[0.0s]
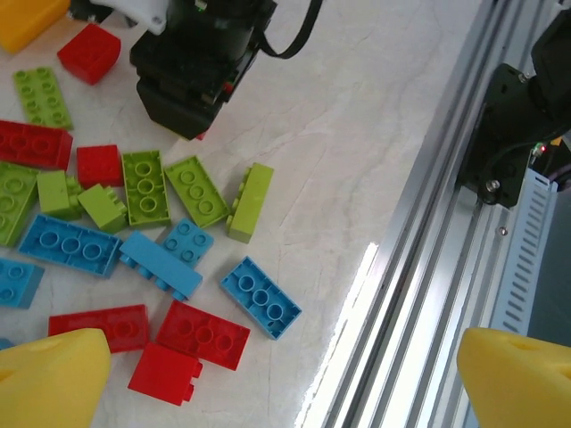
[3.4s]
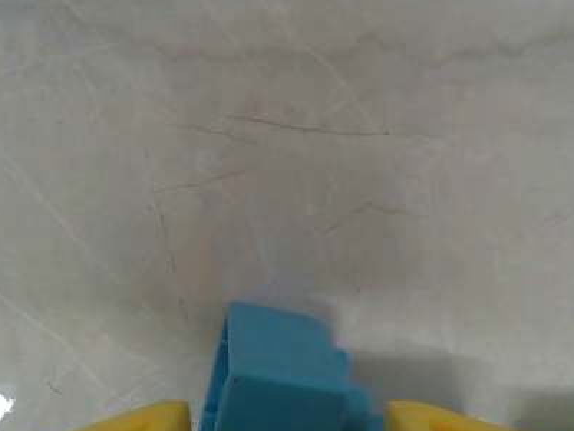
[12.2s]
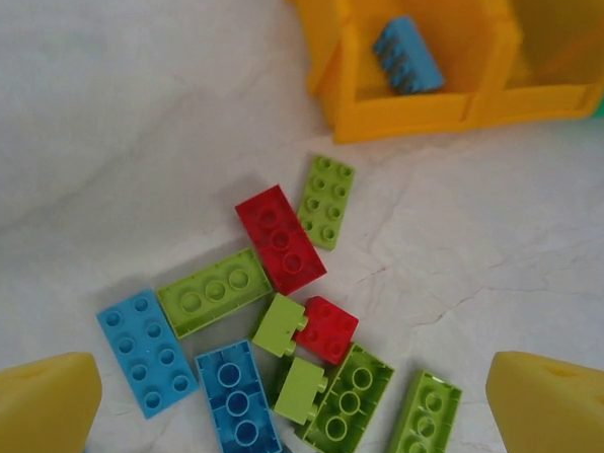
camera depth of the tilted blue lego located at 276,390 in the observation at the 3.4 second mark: 0.082 m
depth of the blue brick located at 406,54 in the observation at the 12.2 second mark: 0.303 m
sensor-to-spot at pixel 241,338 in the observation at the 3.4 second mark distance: 0.096 m
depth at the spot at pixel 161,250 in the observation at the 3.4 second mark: 0.113 m
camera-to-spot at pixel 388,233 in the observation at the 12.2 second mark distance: 0.297 m
